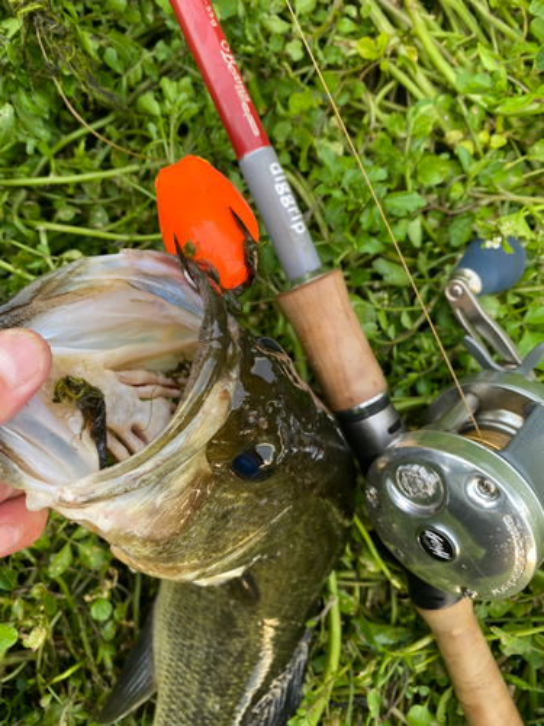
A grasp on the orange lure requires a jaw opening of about four centimetres.
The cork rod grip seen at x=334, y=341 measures three centimetres across.
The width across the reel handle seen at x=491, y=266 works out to three centimetres.
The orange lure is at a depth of thirty centimetres.
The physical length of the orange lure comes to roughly six centimetres.
